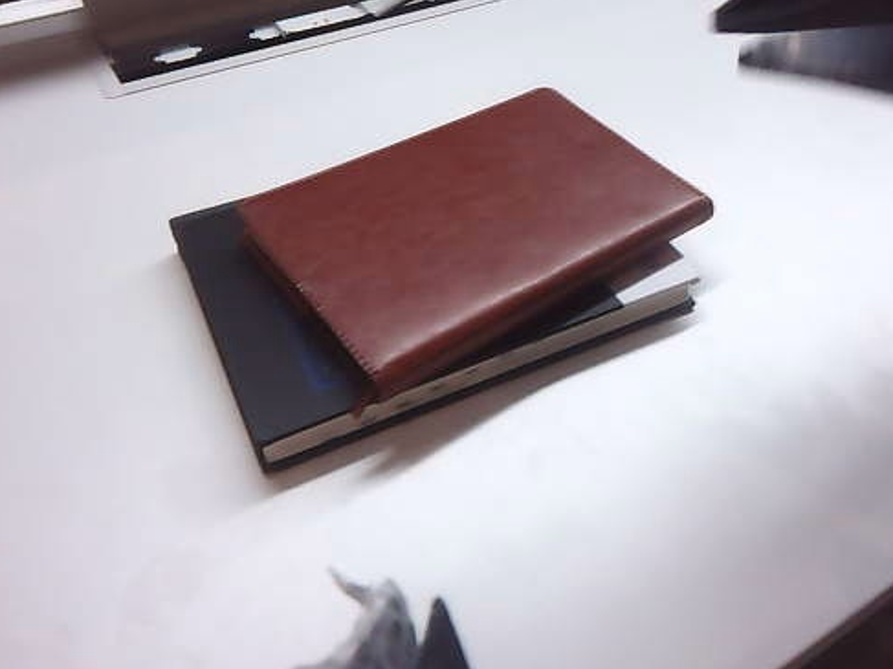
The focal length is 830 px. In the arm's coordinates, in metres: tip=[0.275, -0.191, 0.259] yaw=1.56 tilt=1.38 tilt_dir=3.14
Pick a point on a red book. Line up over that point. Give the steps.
Red book: pixel (470, 231)
Spot straight below the gripper: below the image
Gap right in the image ≈ -0.012 m
Gap up in the image ≈ 0.305 m
Image right, in the arm's axes = (cos(yaw), sin(yaw)) = (cos(1.56), sin(1.56)) = (0.011, 1.000)
Image up, in the arm's axes = (-sin(yaw), cos(yaw)) = (-1.000, 0.011)
Move = gap right × image right + gap up × image up = -0.012 × (0.011, 1.000) + 0.305 × (-1.000, 0.011) = (-0.305, -0.009) m
Goal = tip + move = (0.275, -0.191) + (-0.305, -0.009) = (-0.030, -0.200) m
Length of the move = √((-0.305)² + (-0.009)²) = 0.305 m
Lined up before the move (within 0.02 m)? 0.305 ≥ 0.02, so no
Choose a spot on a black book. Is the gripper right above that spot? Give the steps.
Black book: pixel (259, 330)
Spot straight below the gripper: below the image
Gap right in the image ≈ -0.116 m
Gap up in the image ≈ 0.253 m
Image right, in the arm's axes = (cos(yaw), sin(yaw)) = (cos(1.56), sin(1.56)) = (0.011, 1.000)
Image up, in the arm's axes = (-sin(yaw), cos(yaw)) = (-1.000, 0.011)
Move = gap right × image right + gap up × image up = -0.116 × (0.011, 1.000) + 0.253 × (-1.000, 0.011) = (-0.254, -0.113) m
Goal = tip + move = (0.275, -0.191) + (-0.254, -0.113) = (0.021, -0.304) m
Length of the move = √((-0.254)² + (-0.113)²) = 0.278 m
Lined up (within 0.02 m)? 0.278 ≥ 0.02, so no
